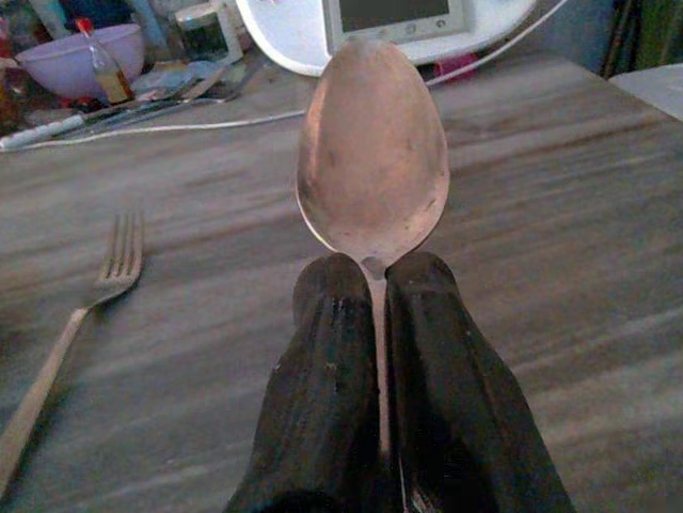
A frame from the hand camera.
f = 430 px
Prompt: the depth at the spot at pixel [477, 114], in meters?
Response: 0.284

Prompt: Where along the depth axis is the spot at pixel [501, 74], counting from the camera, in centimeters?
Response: 33.3

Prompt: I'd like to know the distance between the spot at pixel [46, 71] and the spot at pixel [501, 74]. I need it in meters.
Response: 0.453

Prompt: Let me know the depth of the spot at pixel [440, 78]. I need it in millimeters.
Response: 337

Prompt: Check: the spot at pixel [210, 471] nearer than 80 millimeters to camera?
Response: no

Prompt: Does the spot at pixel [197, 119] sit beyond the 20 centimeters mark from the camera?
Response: yes

